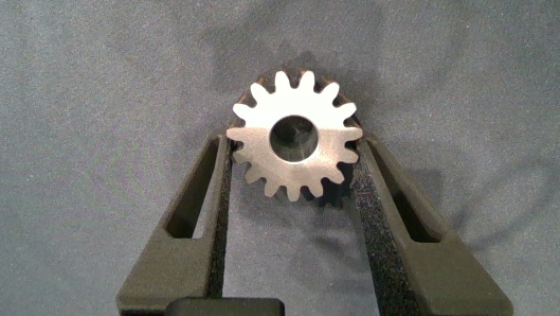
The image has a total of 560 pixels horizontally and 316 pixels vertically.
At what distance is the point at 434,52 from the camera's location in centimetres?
12.2

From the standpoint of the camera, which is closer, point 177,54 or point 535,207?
point 177,54

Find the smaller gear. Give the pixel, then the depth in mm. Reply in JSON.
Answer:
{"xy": [292, 134], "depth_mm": 124}

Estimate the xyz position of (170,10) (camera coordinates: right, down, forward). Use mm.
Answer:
(-38, -52, 116)

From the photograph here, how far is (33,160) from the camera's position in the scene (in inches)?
5.23

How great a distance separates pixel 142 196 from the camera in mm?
138

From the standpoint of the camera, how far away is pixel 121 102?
0.413ft

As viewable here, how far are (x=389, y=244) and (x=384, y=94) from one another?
0.06 metres

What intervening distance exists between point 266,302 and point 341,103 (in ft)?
0.22

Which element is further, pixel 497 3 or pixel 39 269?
pixel 39 269

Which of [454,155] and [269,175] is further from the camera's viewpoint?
[454,155]

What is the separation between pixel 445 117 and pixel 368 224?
56mm

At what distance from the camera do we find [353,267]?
0.15 m

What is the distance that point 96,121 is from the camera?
128 millimetres

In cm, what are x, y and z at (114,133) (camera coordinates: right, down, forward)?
(-6.4, -1.0, 13.0)

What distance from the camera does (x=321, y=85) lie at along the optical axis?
119mm

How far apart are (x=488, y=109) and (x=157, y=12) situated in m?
0.12

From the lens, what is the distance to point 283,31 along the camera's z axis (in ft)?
0.39
